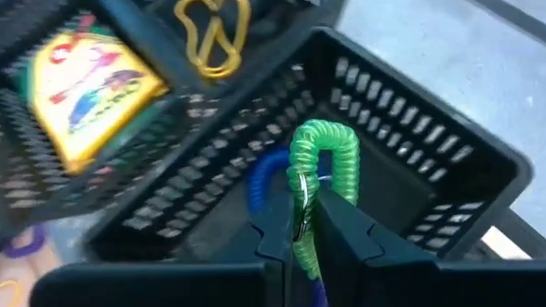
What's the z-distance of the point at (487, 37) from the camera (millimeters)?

Close to 1133 millimeters.

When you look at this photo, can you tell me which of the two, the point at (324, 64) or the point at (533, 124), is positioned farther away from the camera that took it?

That would be the point at (533, 124).

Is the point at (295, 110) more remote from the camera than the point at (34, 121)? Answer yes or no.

No

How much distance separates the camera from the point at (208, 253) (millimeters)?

170 millimeters or so.

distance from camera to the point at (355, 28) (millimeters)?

Roughly 1267 millimeters.

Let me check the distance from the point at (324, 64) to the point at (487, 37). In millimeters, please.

1333 millimeters

